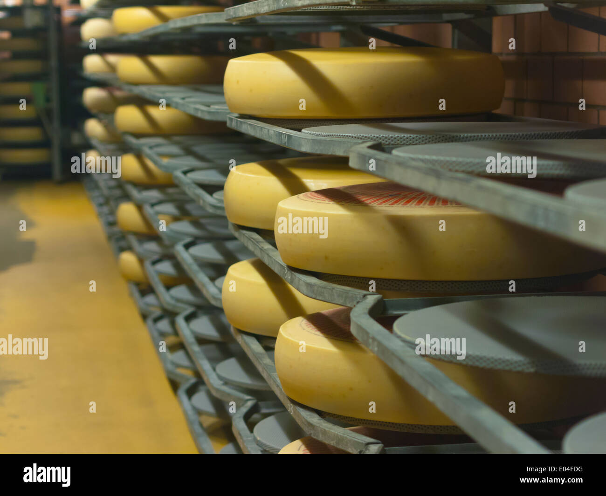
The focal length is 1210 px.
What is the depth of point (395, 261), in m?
1.30
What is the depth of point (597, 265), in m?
1.33
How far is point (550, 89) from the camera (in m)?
1.75
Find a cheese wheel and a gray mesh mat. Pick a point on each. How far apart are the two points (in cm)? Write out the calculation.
Cheese wheel: at (364, 83), depth ~ 142.6 cm
Gray mesh mat: at (457, 131), depth ~ 130.6 cm
Difference in the image plane ~ 11.6 cm
Depth difference = 142.6 - 130.6 = 12.0 cm
Distance = sqrt(difference in the image plane**2 + depth difference**2) = sqrt(11.6**2 + 12.0**2) = 16.7 cm
